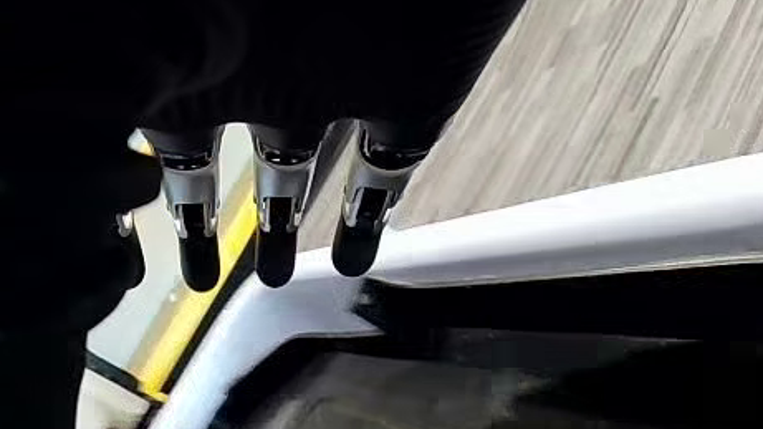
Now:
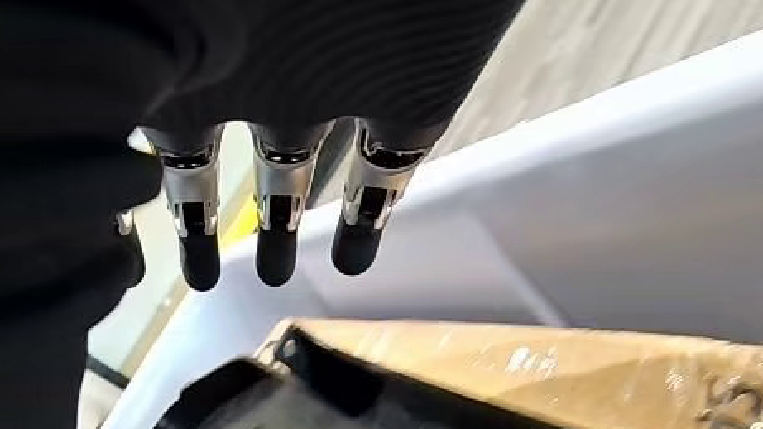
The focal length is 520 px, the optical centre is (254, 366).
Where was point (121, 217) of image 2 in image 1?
on the gripper
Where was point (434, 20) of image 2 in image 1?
on the gripper
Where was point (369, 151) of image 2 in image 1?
on the gripper
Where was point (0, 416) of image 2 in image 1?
on the gripper
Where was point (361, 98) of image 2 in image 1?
on the gripper
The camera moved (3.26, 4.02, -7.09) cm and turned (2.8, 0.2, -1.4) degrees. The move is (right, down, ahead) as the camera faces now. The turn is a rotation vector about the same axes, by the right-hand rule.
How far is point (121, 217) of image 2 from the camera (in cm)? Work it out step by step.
In image 1: it moves with the camera, so can't triangulate
Depth by eye ≈ 6.3 cm
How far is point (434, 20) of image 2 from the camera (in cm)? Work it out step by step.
In image 1: it moves with the camera, so can't triangulate
Depth by eye ≈ 6.2 cm
